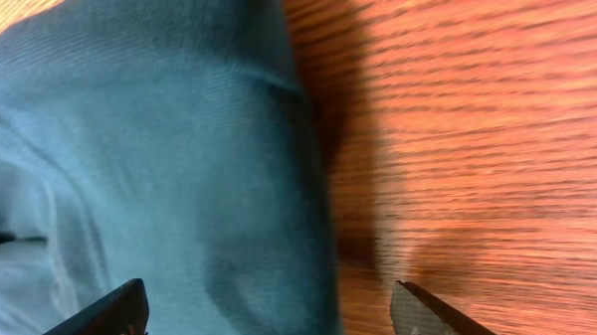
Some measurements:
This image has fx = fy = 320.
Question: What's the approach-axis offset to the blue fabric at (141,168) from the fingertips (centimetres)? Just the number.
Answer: 4

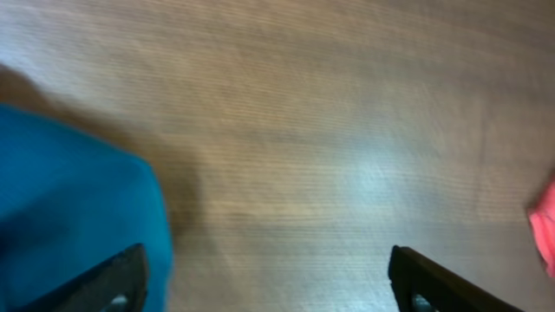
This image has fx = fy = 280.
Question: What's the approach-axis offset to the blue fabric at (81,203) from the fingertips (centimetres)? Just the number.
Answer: 5

